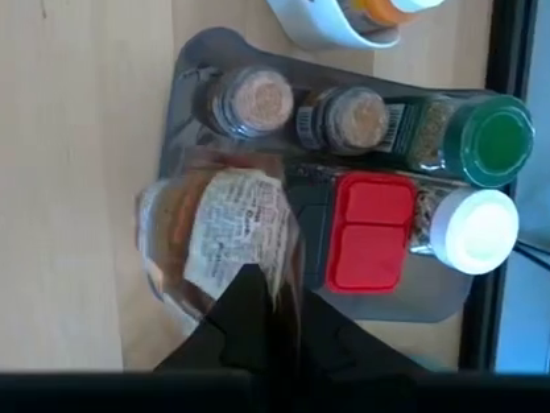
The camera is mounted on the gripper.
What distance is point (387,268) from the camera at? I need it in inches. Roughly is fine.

It's 10in away.

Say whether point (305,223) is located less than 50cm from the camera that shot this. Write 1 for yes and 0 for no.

1

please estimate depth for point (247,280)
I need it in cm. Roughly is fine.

Approximately 9cm.

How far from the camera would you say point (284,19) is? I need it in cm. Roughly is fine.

Somewhere near 28cm.

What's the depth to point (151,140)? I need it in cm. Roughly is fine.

Roughly 27cm.

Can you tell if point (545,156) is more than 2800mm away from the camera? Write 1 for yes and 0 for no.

0

